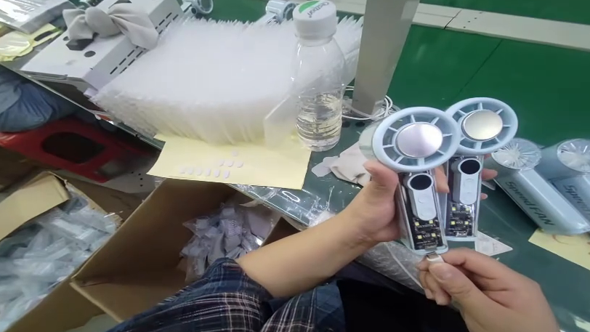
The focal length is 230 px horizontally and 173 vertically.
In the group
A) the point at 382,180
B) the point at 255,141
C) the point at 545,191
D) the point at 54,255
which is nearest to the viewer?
the point at 382,180

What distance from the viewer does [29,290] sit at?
0.787m

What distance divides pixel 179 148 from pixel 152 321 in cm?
34.7

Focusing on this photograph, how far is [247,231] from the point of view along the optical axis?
1.009 metres

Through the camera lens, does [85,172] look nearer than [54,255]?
No

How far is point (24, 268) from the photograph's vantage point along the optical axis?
773mm

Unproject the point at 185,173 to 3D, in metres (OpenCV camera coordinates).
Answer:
(-0.186, 0.019, 0.385)

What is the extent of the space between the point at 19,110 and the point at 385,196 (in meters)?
1.415

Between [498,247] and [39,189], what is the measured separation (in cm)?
145.8

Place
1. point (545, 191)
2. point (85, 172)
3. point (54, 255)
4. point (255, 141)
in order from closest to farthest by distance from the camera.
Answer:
point (545, 191), point (255, 141), point (54, 255), point (85, 172)

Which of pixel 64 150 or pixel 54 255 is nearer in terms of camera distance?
pixel 54 255

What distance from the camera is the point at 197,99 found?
0.298 m

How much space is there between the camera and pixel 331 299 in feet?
0.637

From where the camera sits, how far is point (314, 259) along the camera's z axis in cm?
23.2

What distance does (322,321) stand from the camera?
0.164 metres

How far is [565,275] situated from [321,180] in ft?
1.060

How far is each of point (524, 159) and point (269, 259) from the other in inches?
13.37

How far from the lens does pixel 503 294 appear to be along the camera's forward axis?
15.3 centimetres

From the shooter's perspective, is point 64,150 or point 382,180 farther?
point 64,150

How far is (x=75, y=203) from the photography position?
3.000 feet

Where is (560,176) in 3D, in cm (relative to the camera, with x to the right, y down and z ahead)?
(30.6, 1.6, 25.9)

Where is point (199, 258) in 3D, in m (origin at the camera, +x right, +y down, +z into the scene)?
(-0.421, 0.535, 0.941)

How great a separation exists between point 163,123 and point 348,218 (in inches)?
14.14
